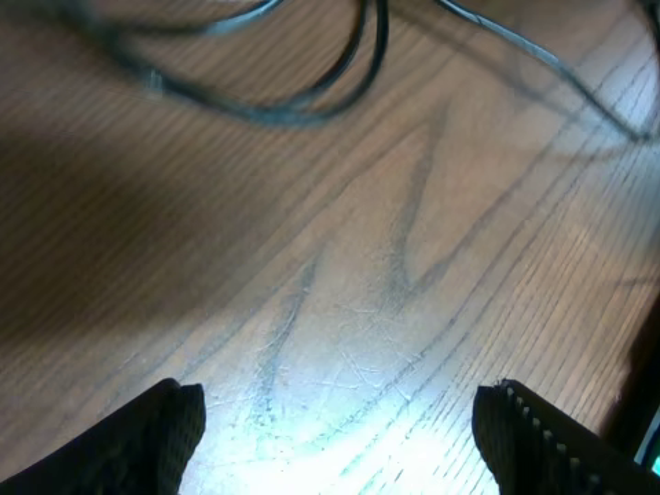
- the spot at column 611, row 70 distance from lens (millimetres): 293
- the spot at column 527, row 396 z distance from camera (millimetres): 83
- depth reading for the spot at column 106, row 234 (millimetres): 185
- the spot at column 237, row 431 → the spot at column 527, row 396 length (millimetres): 145
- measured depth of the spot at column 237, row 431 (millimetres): 194
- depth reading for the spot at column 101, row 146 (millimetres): 188
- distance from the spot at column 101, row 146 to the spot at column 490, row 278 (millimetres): 201
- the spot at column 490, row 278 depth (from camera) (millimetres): 244
